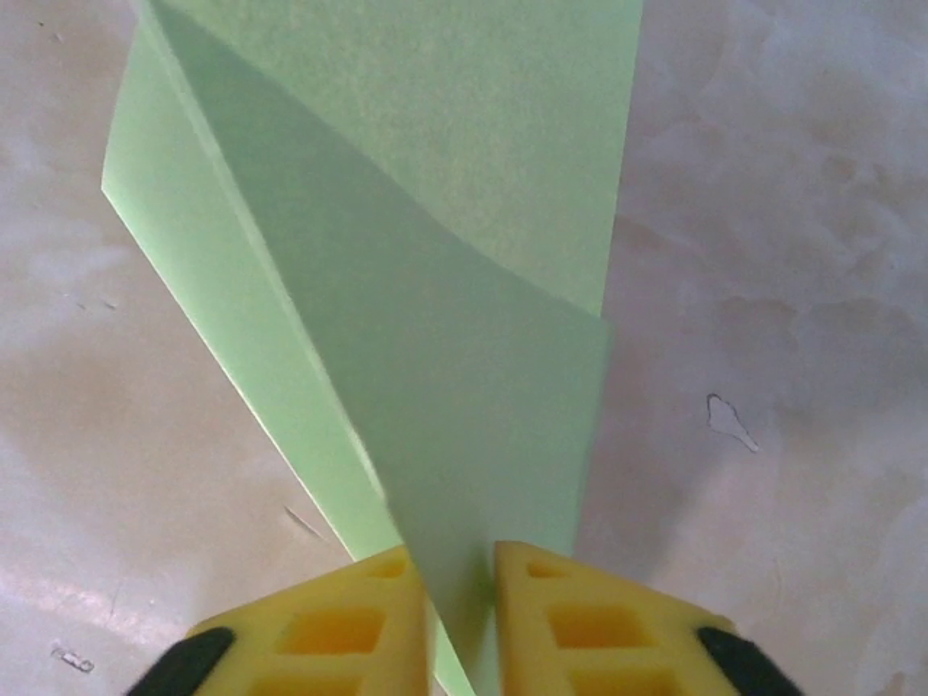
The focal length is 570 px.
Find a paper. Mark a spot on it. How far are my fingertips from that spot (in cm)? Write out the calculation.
Where the fingertips would meet: at (468, 569), depth ≈ 9.3 cm
Paper: at (421, 383), depth ≈ 10.6 cm
Ahead = object depth - fingertip depth = 10.6 - 9.3 = 1.3 cm
Right of the fingertips ≈ -0.9 cm
Down from the fingertips ≈ -3.0 cm
Straight-line distance = √(ahead² + right² + down²) = √(1.3² + (-0.9)² + (-3.0)²) = 3.4 cm
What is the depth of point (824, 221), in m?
0.13
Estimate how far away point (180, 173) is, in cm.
10.2
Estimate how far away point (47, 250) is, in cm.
9.9
